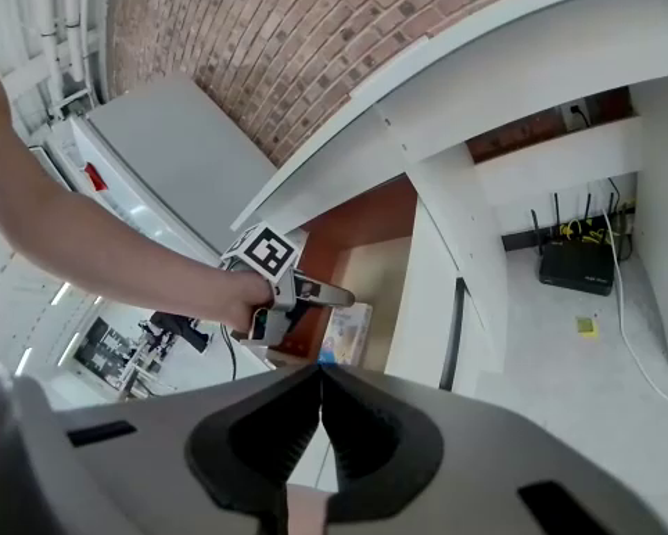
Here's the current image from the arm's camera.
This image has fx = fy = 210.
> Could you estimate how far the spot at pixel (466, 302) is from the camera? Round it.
34 centimeters
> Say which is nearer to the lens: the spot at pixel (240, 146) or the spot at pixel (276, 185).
the spot at pixel (276, 185)
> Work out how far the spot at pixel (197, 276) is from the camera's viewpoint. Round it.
21 centimeters
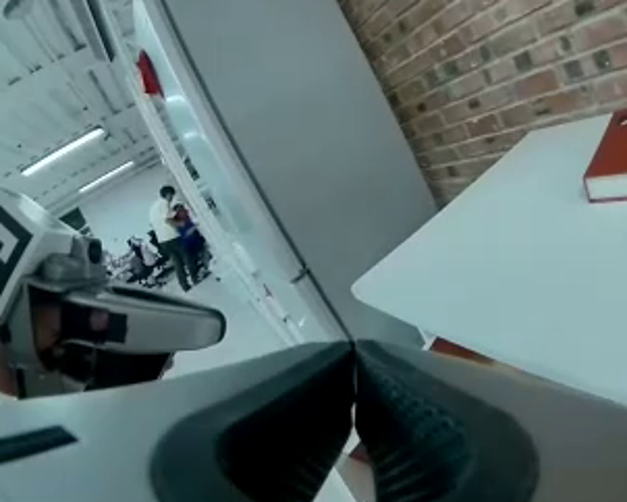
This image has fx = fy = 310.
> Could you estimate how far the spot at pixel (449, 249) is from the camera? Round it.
41 centimeters
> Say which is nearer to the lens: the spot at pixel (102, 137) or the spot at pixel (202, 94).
the spot at pixel (202, 94)
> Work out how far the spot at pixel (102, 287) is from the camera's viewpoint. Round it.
23 centimeters
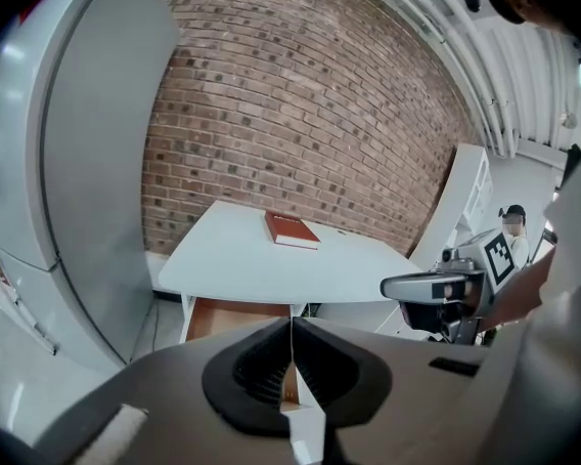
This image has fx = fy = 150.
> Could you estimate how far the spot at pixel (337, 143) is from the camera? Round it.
79 centimeters
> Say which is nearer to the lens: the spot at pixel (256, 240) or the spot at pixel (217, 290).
the spot at pixel (217, 290)
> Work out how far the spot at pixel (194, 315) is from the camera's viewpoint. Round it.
36 centimeters
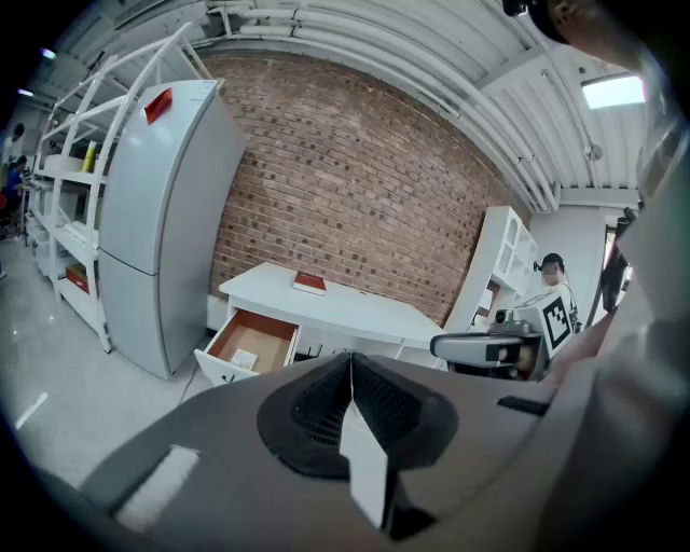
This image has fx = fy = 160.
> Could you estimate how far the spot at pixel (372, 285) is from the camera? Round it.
130 centimeters
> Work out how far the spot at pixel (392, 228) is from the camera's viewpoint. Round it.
123 centimeters
